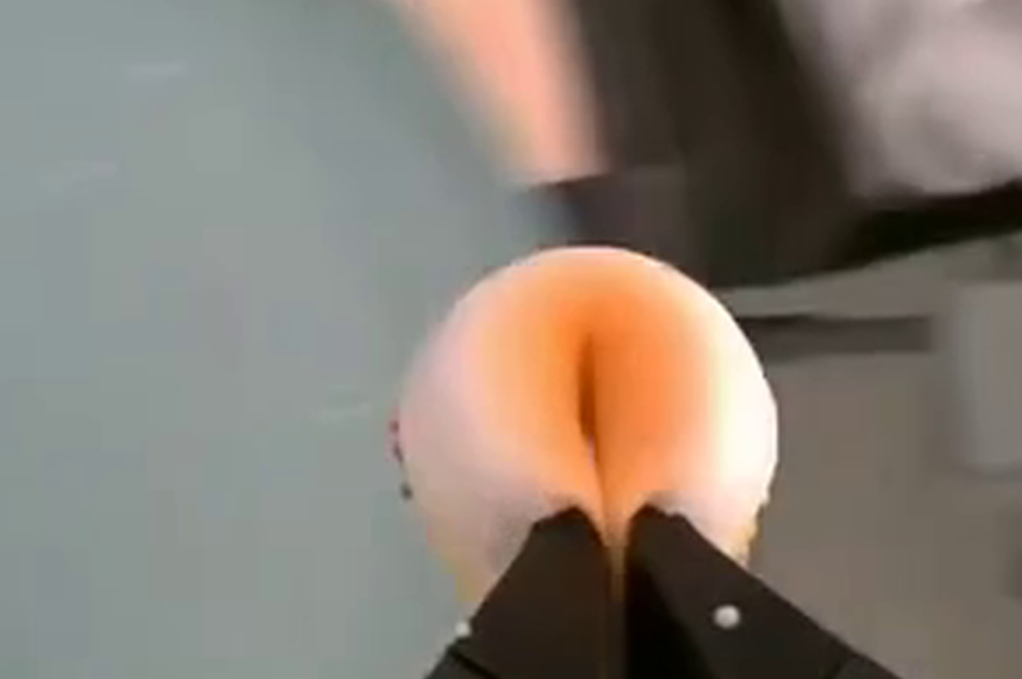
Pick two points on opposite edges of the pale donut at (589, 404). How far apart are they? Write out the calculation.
Physical size ≈ 3.8 cm
Edges: (396, 440), (767, 386)
Apparent size = sqrt((767 - 396)^2 + (440 - 386)^2) = 375 px
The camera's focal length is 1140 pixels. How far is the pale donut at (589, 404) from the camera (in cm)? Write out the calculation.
Distance from the camera = focal length * physical size / apparent size = 1140 * 3.8 / 375 = 11.6 cm
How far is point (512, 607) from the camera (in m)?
0.08
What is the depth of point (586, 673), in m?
0.07
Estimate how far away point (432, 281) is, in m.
0.20
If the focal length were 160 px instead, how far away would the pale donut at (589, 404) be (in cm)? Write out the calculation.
Distance from the camera = focal length * physical size / apparent size = 160 * 3.8 / 375 = 1.6 cm
